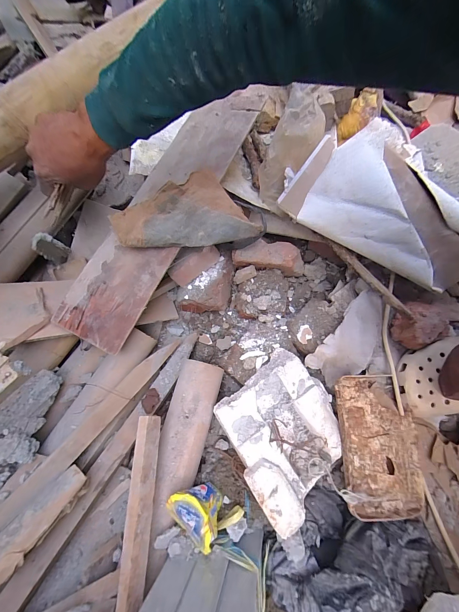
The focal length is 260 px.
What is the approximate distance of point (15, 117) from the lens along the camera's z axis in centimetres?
37.4

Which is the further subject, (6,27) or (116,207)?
(6,27)

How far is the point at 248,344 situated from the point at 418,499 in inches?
13.46

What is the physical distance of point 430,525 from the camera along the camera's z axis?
1.286ft

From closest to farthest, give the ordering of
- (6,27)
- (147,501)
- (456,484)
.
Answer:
(147,501) → (456,484) → (6,27)

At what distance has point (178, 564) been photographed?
0.323 m

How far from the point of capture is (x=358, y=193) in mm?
437

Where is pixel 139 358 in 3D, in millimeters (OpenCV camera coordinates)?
(-158, 92, 467)

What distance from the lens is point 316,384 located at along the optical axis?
418 millimetres

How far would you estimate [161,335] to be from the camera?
533 millimetres

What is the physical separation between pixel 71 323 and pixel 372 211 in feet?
1.687

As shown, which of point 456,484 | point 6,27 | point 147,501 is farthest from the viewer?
point 6,27

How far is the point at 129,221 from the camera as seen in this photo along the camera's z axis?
1.342 feet

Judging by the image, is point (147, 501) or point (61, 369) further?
point (61, 369)

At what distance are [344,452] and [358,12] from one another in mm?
463

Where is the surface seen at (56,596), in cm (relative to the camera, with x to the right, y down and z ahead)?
(-23.8, 39.8, 36.3)

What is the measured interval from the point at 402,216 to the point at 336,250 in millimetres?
109

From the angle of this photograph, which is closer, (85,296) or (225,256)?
(85,296)

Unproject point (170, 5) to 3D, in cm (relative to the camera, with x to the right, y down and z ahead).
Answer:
(-5.2, -26.4, 23.2)

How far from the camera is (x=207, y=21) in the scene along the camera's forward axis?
0.736 ft

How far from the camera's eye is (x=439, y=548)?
1.265ft

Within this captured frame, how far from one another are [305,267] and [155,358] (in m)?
0.344

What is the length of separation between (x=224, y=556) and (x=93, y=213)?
1.940 ft
